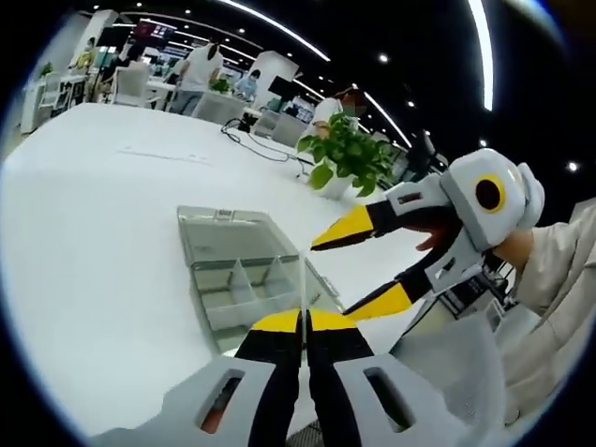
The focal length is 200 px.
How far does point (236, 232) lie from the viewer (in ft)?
0.922

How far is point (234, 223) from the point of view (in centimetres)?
29.6

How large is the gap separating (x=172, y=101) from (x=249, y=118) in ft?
4.093

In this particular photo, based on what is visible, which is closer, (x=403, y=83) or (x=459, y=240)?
(x=459, y=240)

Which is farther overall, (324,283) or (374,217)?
(324,283)

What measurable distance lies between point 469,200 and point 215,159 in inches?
22.75

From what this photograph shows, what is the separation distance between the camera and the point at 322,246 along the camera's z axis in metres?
0.139

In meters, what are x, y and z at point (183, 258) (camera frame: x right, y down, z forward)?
(-0.149, 0.045, 0.223)

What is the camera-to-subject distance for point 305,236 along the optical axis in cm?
42.0

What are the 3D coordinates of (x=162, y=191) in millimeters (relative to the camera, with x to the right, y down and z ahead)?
(-248, -57, 297)

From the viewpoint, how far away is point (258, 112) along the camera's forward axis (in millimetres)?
2645

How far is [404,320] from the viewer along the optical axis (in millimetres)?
326

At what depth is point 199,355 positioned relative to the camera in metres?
0.140

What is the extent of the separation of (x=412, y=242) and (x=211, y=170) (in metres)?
0.924

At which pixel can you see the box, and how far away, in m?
[199,244], 0.222 m

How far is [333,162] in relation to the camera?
0.641 meters

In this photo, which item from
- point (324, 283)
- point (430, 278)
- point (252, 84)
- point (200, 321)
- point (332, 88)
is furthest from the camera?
point (332, 88)

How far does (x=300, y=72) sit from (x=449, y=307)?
658.4 centimetres

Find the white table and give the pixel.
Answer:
(82, 232)
